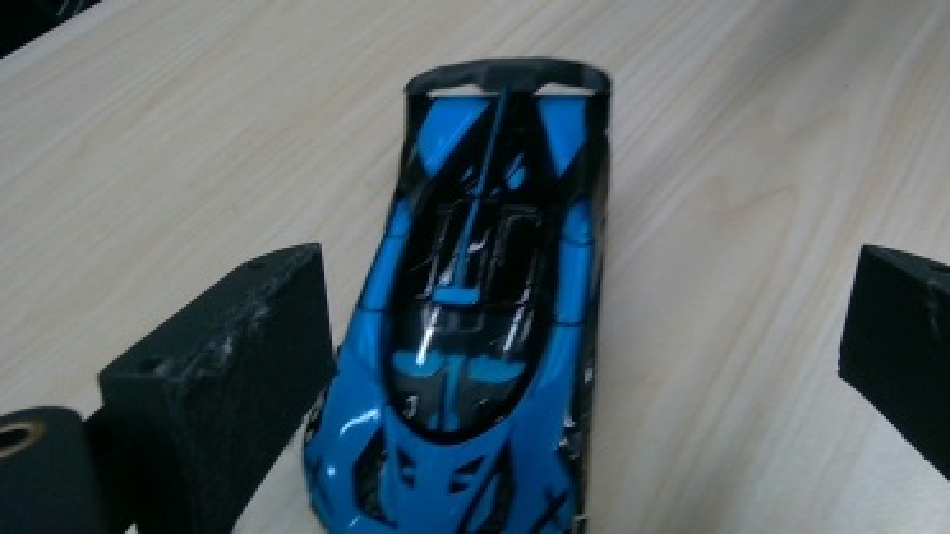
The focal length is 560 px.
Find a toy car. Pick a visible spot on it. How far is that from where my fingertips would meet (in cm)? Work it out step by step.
Where the fingertips would meet: at (583, 264), depth ≈ 11.4 cm
Toy car: at (448, 425), depth ≈ 12.9 cm
Forward = object depth - fingertip depth = 12.9 - 11.4 = 1.5 cm
Right of the fingertips ≈ -3.0 cm
Down from the fingertips ≈ 3.9 cm
Distance = sqrt(forward^2 + right^2 + down^2) = sqrt(1.5^2 + (-3.0)^2 + 3.9^2) = 5.1 cm
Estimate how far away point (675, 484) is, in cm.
13.8
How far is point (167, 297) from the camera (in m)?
0.191
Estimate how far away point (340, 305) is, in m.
0.180
